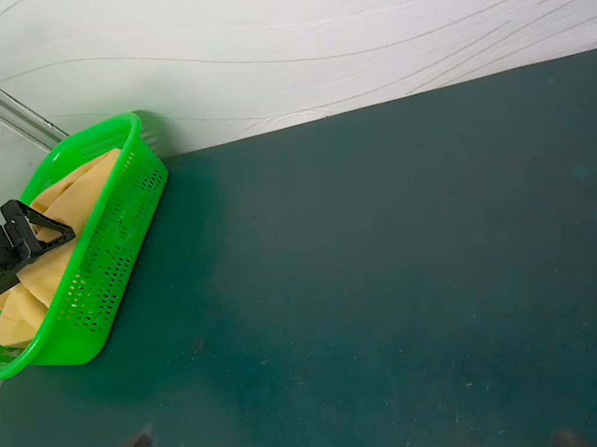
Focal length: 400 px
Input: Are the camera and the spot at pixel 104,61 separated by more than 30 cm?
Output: Yes.
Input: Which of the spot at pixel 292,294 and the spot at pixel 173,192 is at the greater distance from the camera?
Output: The spot at pixel 173,192.
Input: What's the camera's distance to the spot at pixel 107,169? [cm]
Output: 59.4 cm.
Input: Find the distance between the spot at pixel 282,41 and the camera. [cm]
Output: 48.0 cm.
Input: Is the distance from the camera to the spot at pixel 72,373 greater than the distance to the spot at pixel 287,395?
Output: Yes.
